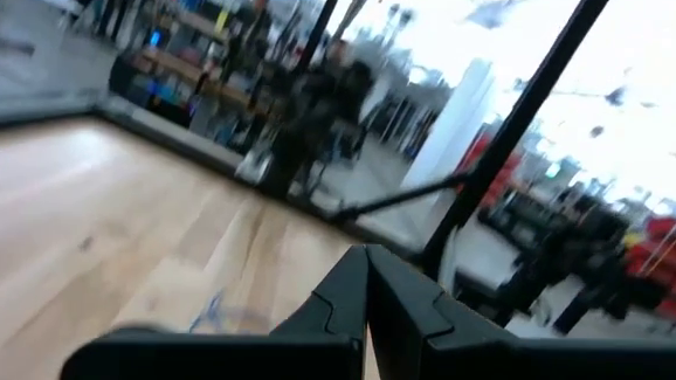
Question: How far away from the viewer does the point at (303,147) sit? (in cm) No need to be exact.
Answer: Its depth is about 74 cm.

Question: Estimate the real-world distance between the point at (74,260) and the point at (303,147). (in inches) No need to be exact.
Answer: About 18 in apart.

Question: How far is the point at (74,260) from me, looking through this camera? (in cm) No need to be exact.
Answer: 34 cm, roughly.

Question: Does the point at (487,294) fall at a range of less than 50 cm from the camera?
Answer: no

